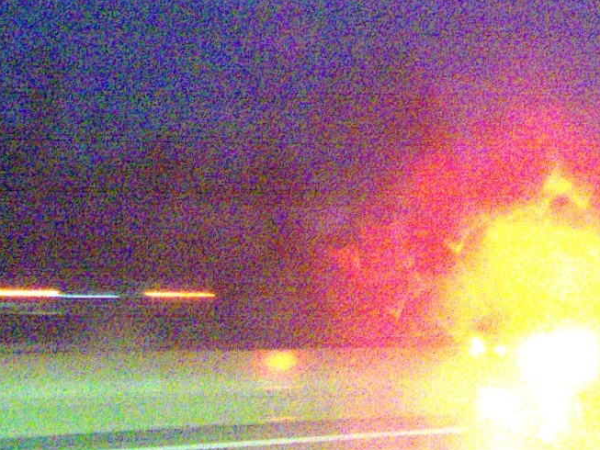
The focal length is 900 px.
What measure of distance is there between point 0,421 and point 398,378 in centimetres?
541

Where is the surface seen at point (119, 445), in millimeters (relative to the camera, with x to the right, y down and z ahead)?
(-1597, 1968, 8907)

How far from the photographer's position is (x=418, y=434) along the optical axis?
5.71 metres

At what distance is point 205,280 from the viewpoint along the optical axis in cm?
4271

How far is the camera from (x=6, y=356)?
9.88 m

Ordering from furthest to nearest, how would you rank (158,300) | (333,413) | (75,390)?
(158,300)
(75,390)
(333,413)

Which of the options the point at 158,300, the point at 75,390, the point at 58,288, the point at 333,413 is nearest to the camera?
the point at 333,413

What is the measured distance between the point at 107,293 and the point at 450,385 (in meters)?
34.7

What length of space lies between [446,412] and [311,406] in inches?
36.9

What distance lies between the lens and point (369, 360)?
5601mm

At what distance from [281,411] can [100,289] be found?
114ft

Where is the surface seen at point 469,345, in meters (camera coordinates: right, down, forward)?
(1.09, 0.75, 5.82)

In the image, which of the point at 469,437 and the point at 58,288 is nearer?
the point at 469,437

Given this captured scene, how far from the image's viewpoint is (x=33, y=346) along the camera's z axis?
12.3 metres

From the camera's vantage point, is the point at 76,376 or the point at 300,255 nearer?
the point at 300,255

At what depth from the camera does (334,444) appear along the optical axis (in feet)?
18.0

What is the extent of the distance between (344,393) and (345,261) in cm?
79

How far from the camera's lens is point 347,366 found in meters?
5.57

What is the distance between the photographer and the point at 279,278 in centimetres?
574

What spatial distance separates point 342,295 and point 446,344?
0.78 meters

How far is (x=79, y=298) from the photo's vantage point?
129ft

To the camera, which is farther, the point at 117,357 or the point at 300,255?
the point at 117,357

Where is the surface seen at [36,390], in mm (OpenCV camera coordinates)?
(-2526, 1607, 9879)
